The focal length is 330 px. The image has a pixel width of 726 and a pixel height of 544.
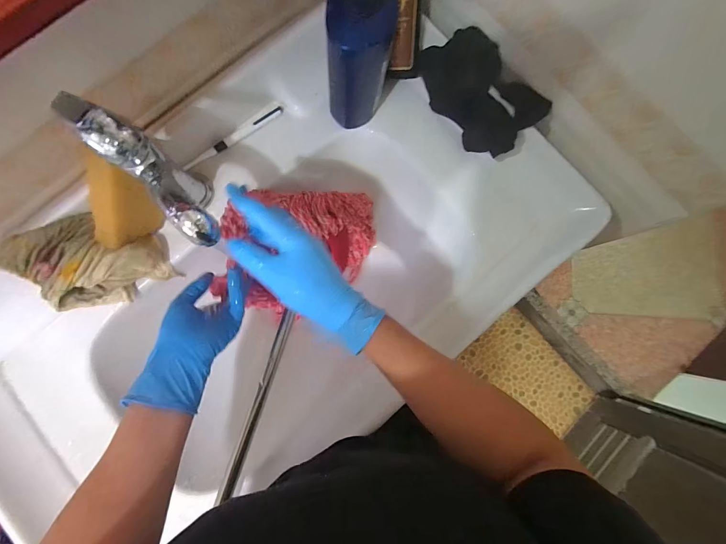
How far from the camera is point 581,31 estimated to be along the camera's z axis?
0.353 metres

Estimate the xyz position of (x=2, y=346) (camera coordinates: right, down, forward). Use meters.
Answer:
(-0.479, 0.099, 0.444)

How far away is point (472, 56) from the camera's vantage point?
45.1cm

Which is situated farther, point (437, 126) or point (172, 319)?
point (437, 126)

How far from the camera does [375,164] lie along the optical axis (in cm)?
53.9

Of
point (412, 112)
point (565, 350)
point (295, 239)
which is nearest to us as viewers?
point (295, 239)

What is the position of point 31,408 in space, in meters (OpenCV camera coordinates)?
(-0.445, 0.183, 0.449)

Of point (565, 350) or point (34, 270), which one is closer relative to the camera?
point (34, 270)

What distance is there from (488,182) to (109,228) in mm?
500

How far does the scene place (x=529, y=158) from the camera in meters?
0.466

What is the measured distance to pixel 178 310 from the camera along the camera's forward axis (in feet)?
1.282

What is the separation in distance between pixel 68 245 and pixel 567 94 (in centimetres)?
65.3

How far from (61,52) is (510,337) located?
1361mm

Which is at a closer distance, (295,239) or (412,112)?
(295,239)

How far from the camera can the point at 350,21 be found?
31.3cm

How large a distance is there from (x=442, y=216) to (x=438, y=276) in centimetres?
9.4

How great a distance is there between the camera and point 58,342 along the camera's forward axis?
0.472 meters

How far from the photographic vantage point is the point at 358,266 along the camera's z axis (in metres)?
0.577

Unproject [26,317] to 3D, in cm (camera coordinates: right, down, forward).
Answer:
(-45.2, 6.1, 44.9)

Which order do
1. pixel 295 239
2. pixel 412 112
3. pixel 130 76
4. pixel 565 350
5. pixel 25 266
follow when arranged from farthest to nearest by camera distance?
pixel 565 350 → pixel 412 112 → pixel 25 266 → pixel 130 76 → pixel 295 239

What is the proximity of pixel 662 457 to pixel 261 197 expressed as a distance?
1159 millimetres

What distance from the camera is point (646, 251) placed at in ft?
4.008

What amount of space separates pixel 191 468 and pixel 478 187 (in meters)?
0.569
